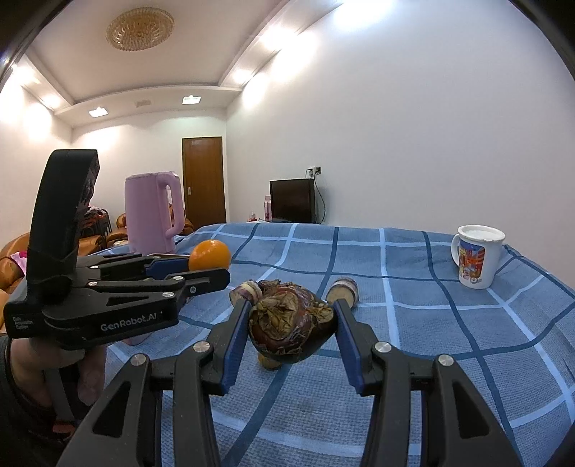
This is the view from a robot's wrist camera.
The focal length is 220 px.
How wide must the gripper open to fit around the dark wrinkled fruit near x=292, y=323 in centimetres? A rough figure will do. I'd estimate 4 cm.
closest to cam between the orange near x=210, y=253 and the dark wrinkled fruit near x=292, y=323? The dark wrinkled fruit, I think.
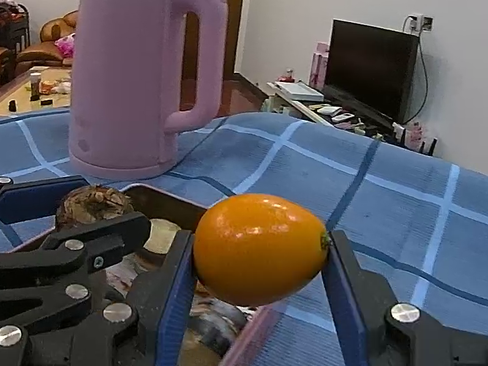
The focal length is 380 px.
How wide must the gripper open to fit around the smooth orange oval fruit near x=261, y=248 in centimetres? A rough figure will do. I'd estimate 4 cm.
